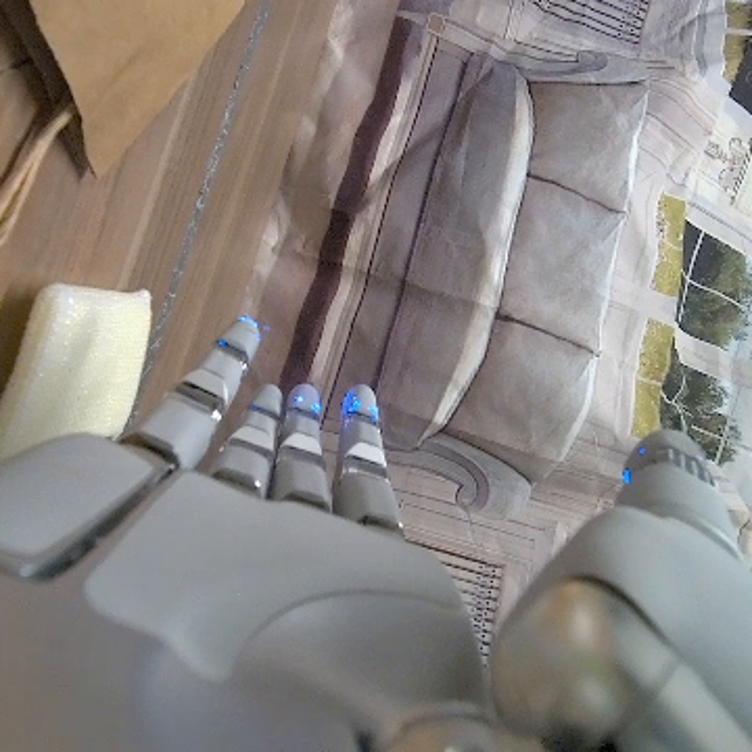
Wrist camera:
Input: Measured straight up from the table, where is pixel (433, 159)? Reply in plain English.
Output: Measured up from the table, pixel (433, 159) is at 0.186 metres.
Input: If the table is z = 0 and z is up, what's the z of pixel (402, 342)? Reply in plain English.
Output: Pixel (402, 342) is 0.208 metres above the table.
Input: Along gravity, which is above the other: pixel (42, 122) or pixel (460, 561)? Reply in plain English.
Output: Of pixel (42, 122) and pixel (460, 561), pixel (460, 561) is higher.
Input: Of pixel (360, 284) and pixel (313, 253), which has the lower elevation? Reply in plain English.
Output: Of pixel (360, 284) and pixel (313, 253), pixel (313, 253) is lower.
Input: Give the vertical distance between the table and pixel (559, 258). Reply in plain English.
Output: Relative to the table, the height of pixel (559, 258) is 0.374 metres.
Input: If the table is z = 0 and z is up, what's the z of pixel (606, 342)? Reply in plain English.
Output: Measured up from the table, pixel (606, 342) is at 0.459 metres.
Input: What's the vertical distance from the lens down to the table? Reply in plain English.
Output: The camera is 0.118 metres above the table.
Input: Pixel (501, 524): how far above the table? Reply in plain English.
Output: Relative to the table, the height of pixel (501, 524) is 0.418 metres.
